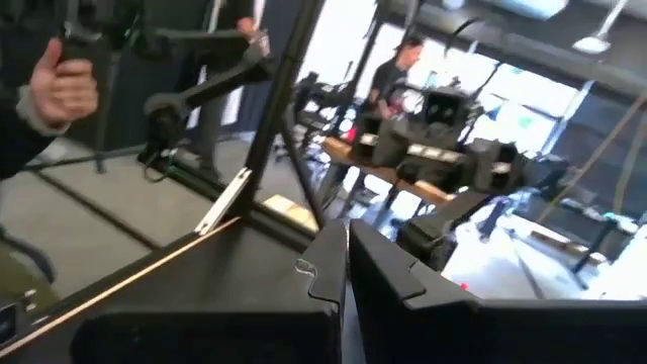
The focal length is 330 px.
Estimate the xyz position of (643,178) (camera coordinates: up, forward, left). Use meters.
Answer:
(-0.001, 3.471, -3.437)

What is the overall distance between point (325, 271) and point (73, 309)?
42.5 cm

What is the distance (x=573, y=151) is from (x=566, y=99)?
0.584 m

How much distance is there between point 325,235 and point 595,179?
4.692 meters

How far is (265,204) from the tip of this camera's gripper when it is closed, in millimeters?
619

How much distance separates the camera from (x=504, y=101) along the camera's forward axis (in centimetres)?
386.4

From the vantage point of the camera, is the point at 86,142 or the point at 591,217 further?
the point at 591,217

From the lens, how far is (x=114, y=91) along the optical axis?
217.7 cm

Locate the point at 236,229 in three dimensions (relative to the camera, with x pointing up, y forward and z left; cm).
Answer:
(-9.6, 62.7, 16.3)

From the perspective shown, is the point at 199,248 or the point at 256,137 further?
the point at 256,137

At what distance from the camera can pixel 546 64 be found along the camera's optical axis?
3.602 meters

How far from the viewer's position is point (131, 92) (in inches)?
89.62

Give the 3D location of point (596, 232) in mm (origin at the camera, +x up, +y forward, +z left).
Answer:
(-597, 3618, -3070)

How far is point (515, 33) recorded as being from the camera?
3.661m

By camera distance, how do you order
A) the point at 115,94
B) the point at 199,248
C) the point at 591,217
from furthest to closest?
the point at 591,217 > the point at 115,94 > the point at 199,248

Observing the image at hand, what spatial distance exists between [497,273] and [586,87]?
2.293 m

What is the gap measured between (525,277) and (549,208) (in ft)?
3.658

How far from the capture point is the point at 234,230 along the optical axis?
620 millimetres

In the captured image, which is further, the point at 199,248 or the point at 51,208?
the point at 51,208

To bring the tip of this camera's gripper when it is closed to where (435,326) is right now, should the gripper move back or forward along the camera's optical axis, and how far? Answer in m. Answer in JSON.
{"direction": "back", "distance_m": 0.062}

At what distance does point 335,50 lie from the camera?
3189 millimetres

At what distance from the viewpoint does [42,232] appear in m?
1.460

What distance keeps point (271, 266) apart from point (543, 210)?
165.52 inches

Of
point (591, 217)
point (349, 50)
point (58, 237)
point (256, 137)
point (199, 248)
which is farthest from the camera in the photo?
point (591, 217)

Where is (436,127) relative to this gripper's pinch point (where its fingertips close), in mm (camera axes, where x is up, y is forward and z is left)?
(78, 276, -124)

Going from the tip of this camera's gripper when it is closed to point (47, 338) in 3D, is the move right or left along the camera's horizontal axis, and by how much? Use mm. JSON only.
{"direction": "left", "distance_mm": 286}

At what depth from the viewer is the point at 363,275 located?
0.085m
